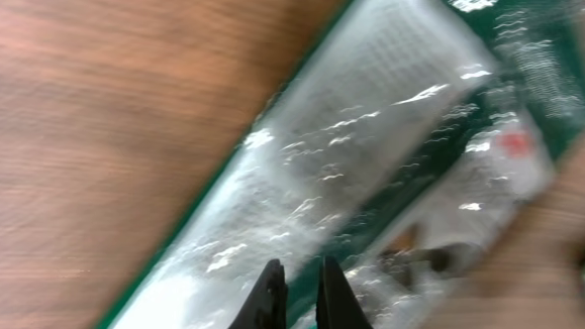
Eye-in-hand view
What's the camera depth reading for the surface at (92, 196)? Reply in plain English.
The depth of the surface at (92, 196) is 10.4 cm.
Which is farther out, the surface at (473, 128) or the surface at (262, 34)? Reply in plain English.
Of the surface at (473, 128) and the surface at (262, 34), the more distant from the viewpoint is the surface at (473, 128).
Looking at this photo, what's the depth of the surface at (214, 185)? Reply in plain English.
From the viewpoint of this photo, the surface at (214, 185) is 11.3 cm away.
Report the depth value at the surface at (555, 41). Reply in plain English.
The depth of the surface at (555, 41) is 11.5 cm.
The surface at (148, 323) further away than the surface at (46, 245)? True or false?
True
